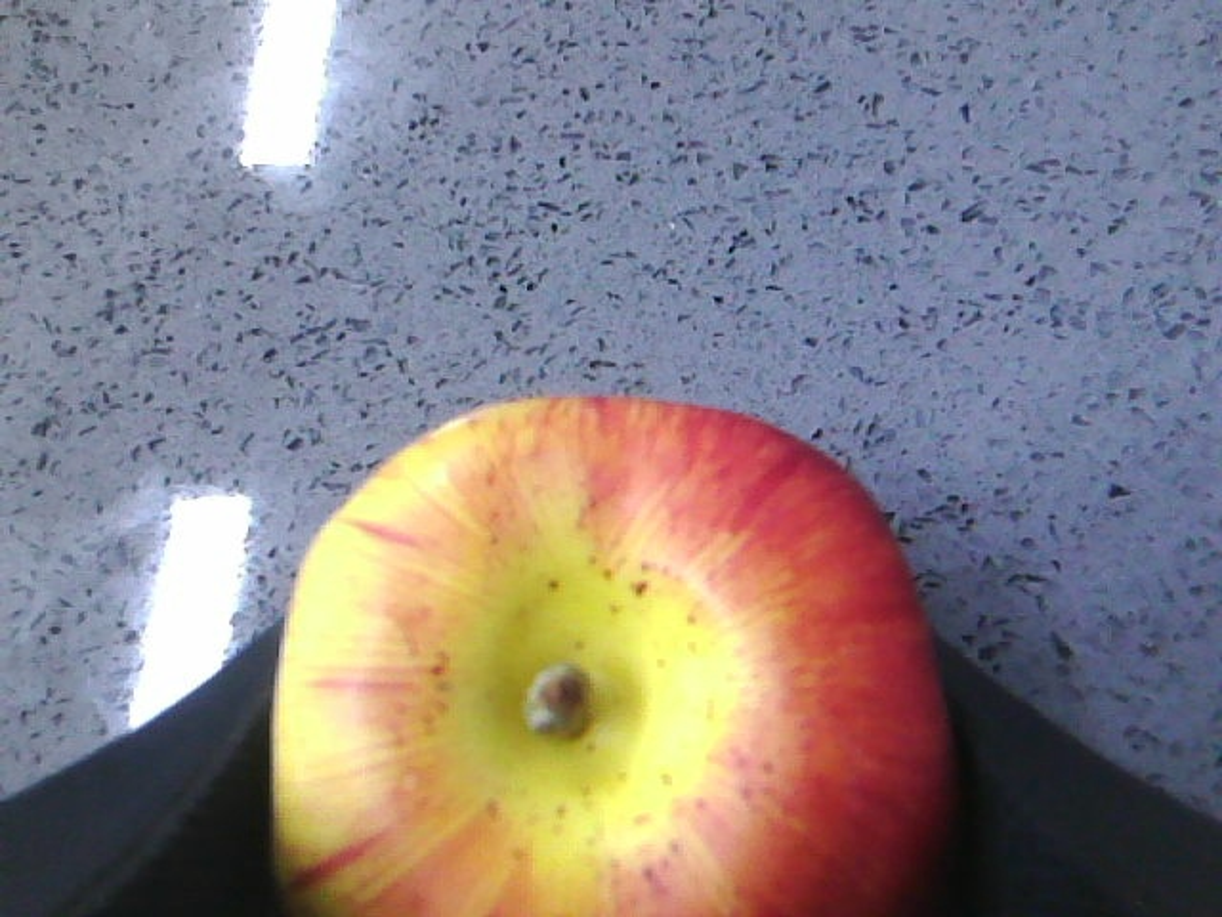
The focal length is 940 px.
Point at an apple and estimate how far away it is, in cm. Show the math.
Pixel: (608, 669)
Opposite edges: (281, 657), (932, 657)
Apparent span = 932 - 281 = 651 px
Actual span ≈ 5.7 cm
Depth = focal length · actual span / apparent span = 940 · 5.7 / 651 = 8.2 cm
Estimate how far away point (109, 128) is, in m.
0.192
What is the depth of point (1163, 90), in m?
0.175
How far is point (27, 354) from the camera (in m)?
0.175
